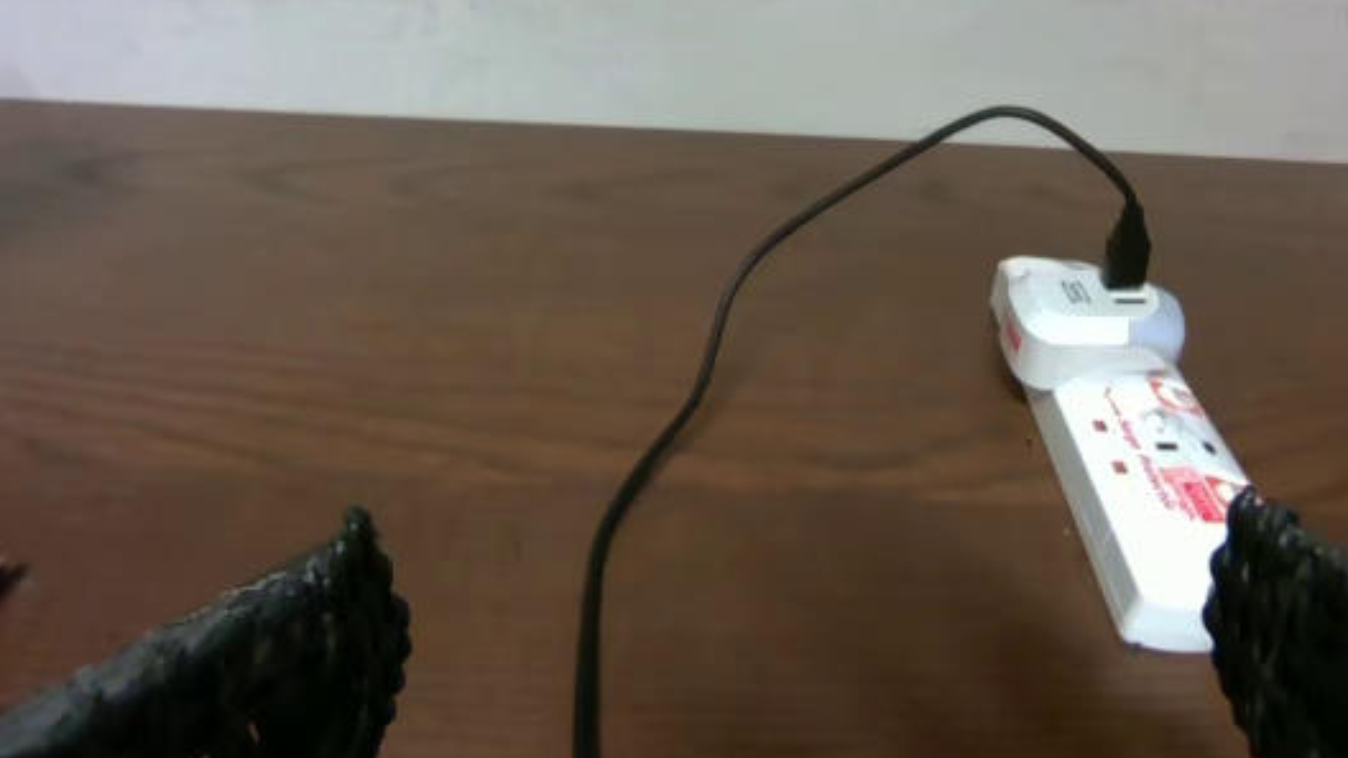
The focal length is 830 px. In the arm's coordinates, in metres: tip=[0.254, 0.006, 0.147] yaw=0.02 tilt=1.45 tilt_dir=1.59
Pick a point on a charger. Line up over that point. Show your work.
Charger: at (1150, 475)
Spot straight below the gripper: below the image
Offset right in the image ≈ 0.132 m
Offset up in the image ≈ 0.156 m
Image right, in the arm's axes = (cos(yaw), sin(yaw)) = (cos(0.02), sin(0.02)) = (1.000, 0.020)
Image up, in the arm's axes = (-sin(yaw), cos(yaw)) = (-0.020, 1.000)
Move = offset right × image right + offset up × image up = 0.132 × (1.000, 0.020) + 0.156 × (-0.020, 1.000) = (0.129, 0.159) m
Target = tip + move = (0.254, 0.006) + (0.129, 0.159) = (0.383, 0.165) m
Distance to move = √(0.129² + 0.159²) = 0.205 m
Lined up already (within 0.02 m)? 0.205 ≥ 0.02, so no
